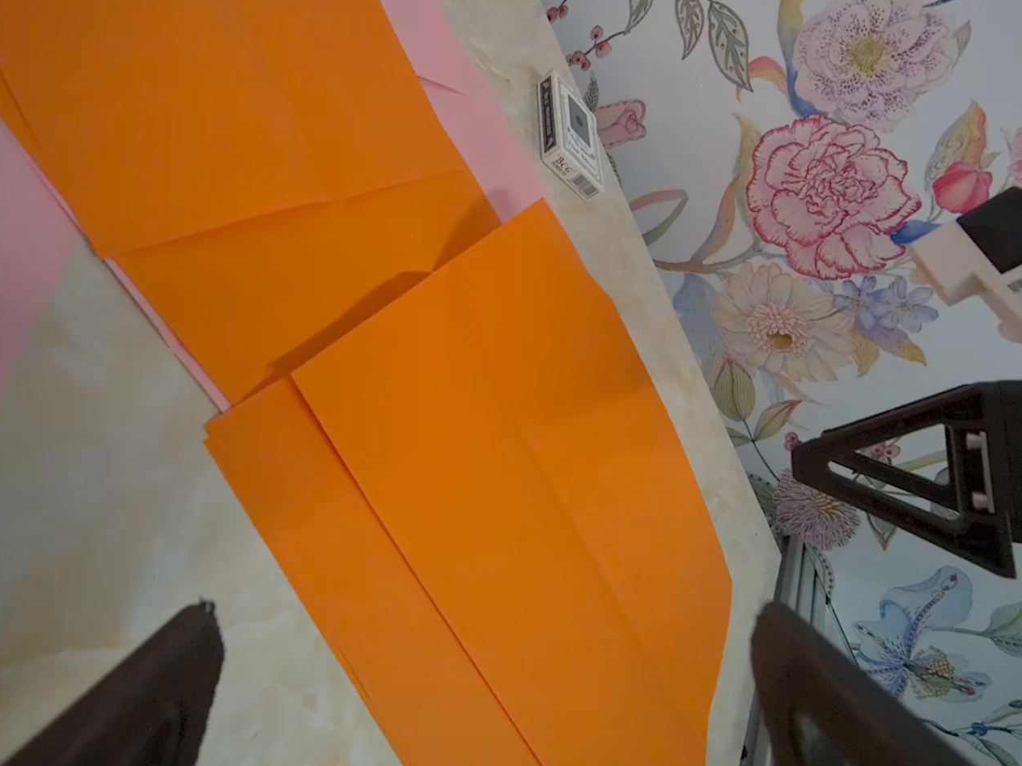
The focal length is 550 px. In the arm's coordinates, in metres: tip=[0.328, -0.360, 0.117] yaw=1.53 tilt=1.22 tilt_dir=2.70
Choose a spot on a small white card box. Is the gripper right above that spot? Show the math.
Small white card box: at (570, 133)
Spot straight below the gripper: (220, 665)
Error right in the image ~ 0.180 m
Error up in the image ~ 0.358 m
Image right, in the arm's axes = (cos(yaw), sin(yaw)) = (cos(1.53), sin(1.53)) = (0.041, 0.999)
Image up, in the arm's axes = (-sin(yaw), cos(yaw)) = (-0.999, 0.041)
Move = error right * image right + error up * image up = 0.180 * (0.041, 0.999) + 0.358 * (-0.999, 0.041) = (-0.350, 0.194) m
New position = tip + move = (0.328, -0.360) + (-0.350, 0.194) = (-0.022, -0.166) m
Distance to move = sqrt((-0.350)**2 + 0.194**2) = 0.400 m
Lined up (within 0.02 m)? 0.400 >= 0.02, so no
